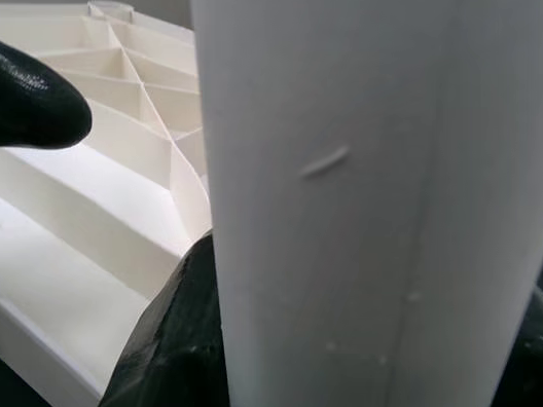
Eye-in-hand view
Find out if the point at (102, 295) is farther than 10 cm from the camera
yes

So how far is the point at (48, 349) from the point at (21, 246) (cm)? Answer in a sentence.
A string stretched from the point at (48, 349) to the point at (21, 246) would measure 7.6 cm.

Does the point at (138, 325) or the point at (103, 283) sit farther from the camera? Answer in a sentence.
Comparing the point at (138, 325) with the point at (103, 283), the object at greater depth is the point at (103, 283).

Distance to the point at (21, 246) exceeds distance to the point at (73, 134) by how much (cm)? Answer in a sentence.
The point at (21, 246) sits deeper in the scene than the point at (73, 134), by 11.2 cm.

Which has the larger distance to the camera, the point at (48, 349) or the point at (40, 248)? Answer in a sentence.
In terms of distance to the camera, between the point at (48, 349) and the point at (40, 248) the larger belongs to the point at (40, 248).

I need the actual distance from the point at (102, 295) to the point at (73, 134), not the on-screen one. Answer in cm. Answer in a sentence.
As the crow flies, the point at (102, 295) to the point at (73, 134) is 11.2 cm.

